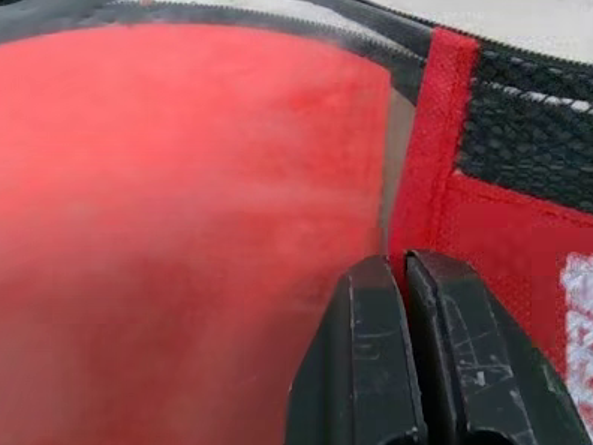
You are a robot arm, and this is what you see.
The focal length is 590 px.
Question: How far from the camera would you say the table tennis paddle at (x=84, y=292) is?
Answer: In camera coordinates, the table tennis paddle at (x=84, y=292) has a depth of 4.2 in.

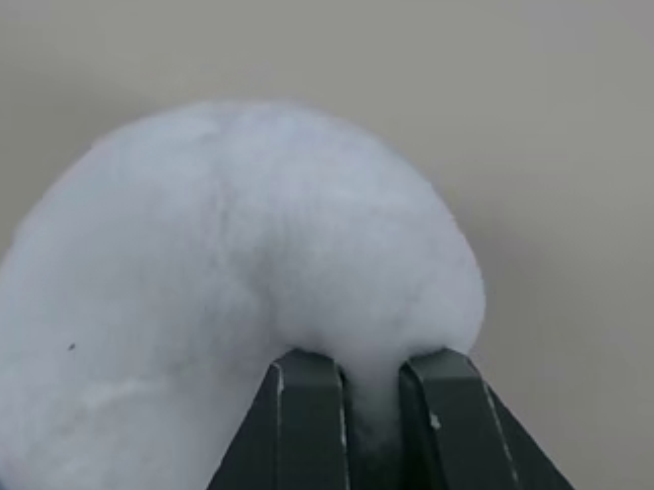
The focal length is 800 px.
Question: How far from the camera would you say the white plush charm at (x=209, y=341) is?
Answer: In camera coordinates, the white plush charm at (x=209, y=341) has a depth of 3.7 in.

